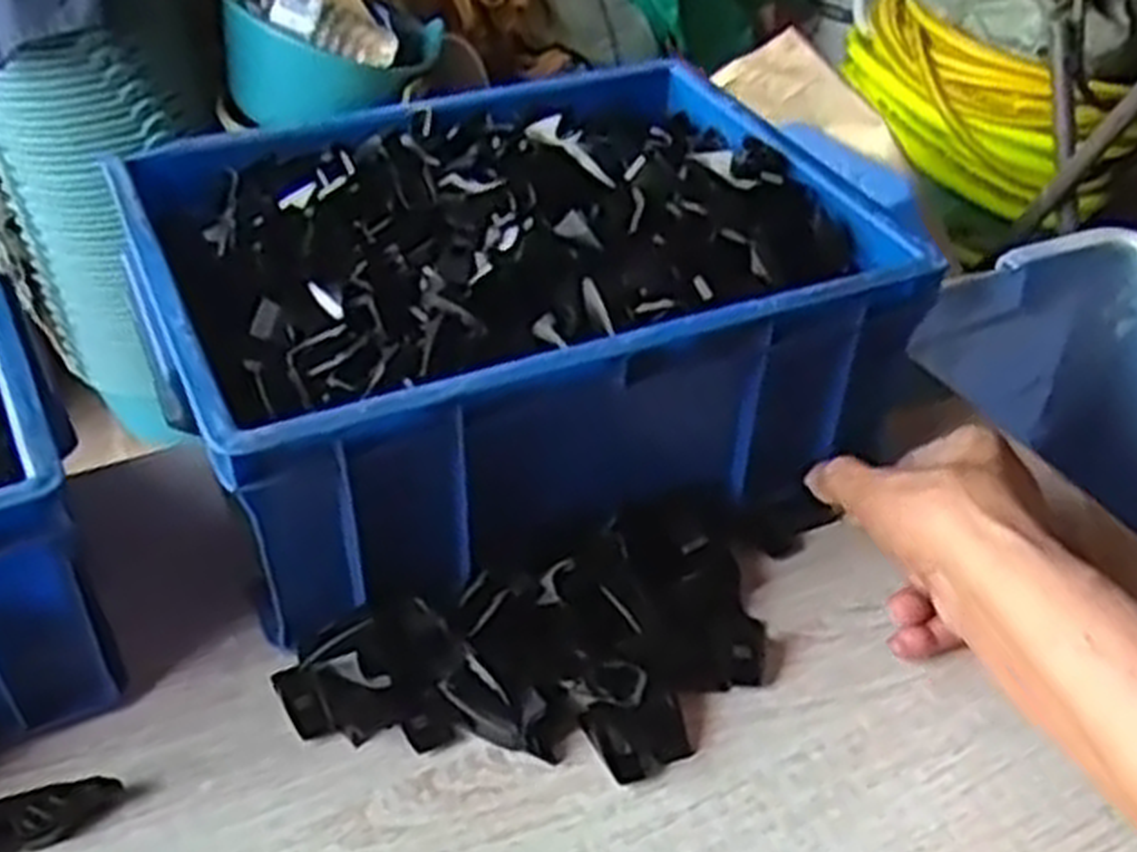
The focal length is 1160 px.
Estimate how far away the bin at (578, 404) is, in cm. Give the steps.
Endpoints: (173, 421), (877, 203)
Physical span ≈ 37.2 cm
Span in pixels = √((877 - 173)² + (421 - 203)²) = 737 px
Depth = focal length · physical span / span in pixels = 1160 · 37.2 / 737 = 58.6 cm
